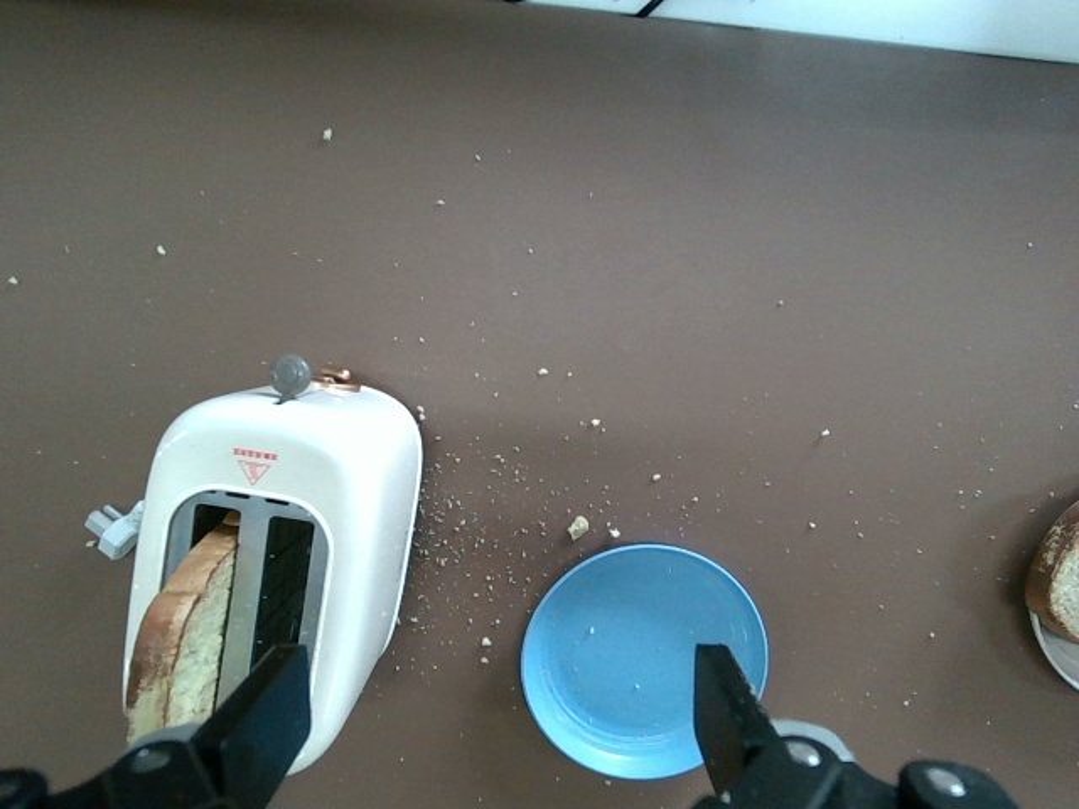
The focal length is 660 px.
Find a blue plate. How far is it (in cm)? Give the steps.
Position in the image: (616, 631)
Edges: (562, 751), (720, 567)
Size in pixels = √((720 - 562)² + (751 - 567)²) = 243 px
Physical size ≈ 19.7 cm
Distance = focal length · physical size / size in pixels = 660 · 19.7 / 243 = 53.5 cm
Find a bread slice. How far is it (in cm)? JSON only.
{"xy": [1054, 568], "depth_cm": 49.5}
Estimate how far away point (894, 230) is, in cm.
51.3
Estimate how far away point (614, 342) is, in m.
0.515
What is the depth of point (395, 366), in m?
0.510
